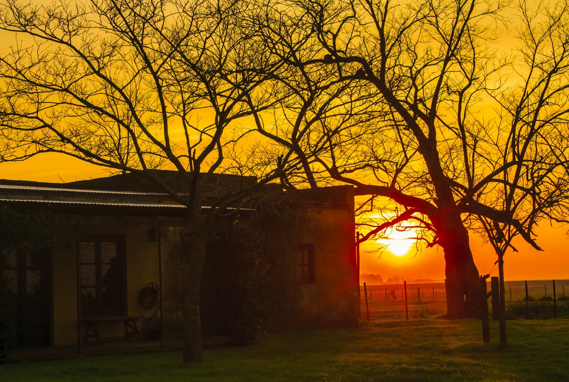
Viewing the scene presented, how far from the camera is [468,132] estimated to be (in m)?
16.4

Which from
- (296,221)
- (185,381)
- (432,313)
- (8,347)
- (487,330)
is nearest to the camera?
(185,381)

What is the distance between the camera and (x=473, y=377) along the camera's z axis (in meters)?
9.59

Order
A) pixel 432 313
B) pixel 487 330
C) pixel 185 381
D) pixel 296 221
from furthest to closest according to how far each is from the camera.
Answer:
pixel 432 313 → pixel 296 221 → pixel 487 330 → pixel 185 381

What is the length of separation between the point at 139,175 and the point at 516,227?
10.9 meters

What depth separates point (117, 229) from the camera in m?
14.8

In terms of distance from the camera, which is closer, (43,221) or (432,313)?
(43,221)

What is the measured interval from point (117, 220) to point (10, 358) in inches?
121

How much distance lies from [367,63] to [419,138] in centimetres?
704

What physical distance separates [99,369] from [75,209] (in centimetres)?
326

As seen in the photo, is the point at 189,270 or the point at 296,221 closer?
the point at 189,270

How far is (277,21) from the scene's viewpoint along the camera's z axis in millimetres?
11570

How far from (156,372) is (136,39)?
5.50m

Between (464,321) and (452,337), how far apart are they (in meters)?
4.31

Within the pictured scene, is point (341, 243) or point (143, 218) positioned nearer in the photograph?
point (143, 218)

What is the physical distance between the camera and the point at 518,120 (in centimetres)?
1596

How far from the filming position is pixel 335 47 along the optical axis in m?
14.1

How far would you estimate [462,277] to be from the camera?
20.6m

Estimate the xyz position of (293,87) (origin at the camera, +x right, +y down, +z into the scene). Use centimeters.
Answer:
(15, -176, 1137)

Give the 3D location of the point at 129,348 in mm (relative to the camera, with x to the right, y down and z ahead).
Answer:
(-3038, 3096, 13055)

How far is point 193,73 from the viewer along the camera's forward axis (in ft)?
37.6

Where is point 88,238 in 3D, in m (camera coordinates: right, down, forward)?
(-4.24, 1.02, 14.39)

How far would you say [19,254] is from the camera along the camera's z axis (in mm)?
13500
